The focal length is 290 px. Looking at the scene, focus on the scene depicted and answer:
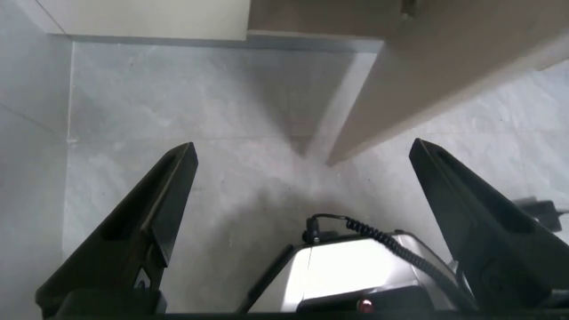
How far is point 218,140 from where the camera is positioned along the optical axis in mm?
745

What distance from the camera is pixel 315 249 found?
0.512 metres

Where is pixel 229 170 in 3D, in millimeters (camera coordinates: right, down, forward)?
(-134, 18, 737)

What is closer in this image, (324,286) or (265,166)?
(324,286)

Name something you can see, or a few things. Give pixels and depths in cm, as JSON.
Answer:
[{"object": "floor", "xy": [302, 145], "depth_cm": 78.8}]

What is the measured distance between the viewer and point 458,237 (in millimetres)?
99

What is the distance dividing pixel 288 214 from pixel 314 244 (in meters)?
0.225

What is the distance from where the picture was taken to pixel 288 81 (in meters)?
0.808

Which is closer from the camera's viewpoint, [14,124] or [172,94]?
[14,124]

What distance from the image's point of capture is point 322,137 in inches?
31.65

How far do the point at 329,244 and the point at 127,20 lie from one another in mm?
580

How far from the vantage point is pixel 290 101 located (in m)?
0.802

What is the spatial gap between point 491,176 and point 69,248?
1149 millimetres

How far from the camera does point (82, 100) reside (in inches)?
27.08

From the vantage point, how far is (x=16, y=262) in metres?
0.496

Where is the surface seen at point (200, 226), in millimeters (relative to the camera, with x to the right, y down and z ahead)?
(-197, 151, 696)

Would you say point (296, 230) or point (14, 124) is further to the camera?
point (296, 230)

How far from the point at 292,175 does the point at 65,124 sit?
1.784 ft
